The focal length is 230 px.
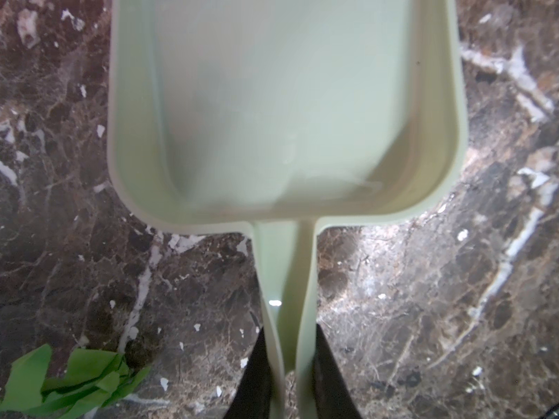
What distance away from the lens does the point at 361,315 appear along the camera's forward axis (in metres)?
0.127

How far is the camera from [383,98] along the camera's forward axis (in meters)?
0.100

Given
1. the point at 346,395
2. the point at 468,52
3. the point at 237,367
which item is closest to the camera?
the point at 346,395

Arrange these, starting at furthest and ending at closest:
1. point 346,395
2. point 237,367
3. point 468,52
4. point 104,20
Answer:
point 237,367 > point 104,20 > point 468,52 > point 346,395

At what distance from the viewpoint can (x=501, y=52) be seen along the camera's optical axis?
96mm

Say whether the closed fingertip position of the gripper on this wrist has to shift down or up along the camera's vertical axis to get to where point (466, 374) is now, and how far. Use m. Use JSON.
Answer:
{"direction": "down", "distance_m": 0.035}

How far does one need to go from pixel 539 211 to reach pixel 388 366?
4.13 inches

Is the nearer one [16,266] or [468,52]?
[468,52]

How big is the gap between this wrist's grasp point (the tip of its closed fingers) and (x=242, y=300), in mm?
48

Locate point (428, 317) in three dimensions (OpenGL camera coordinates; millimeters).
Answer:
(79, -53, -122)

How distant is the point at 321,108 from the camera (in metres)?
0.104

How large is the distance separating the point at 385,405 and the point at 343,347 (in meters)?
0.042

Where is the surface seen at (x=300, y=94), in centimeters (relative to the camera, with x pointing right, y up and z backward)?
(1.0, 4.9, -10.5)

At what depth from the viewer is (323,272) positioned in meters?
0.126

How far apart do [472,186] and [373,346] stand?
93mm

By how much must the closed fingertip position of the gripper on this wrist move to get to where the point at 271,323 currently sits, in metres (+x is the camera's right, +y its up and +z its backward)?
(-0.006, 0.015, 0.020)

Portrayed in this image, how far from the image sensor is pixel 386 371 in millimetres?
131

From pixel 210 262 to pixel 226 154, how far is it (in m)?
0.059

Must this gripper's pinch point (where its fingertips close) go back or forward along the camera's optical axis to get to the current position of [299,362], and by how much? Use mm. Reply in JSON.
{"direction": "back", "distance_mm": 24}

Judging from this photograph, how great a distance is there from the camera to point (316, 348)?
7.7 cm

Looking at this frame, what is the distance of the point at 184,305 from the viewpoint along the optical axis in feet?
0.467

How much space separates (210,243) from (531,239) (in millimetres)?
161

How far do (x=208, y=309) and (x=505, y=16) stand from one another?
0.196 meters

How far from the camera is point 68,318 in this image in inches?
6.18

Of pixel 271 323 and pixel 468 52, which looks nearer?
pixel 271 323

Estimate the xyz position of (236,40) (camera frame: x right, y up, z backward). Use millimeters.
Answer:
(-19, 72, -107)

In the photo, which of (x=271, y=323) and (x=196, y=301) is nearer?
(x=271, y=323)
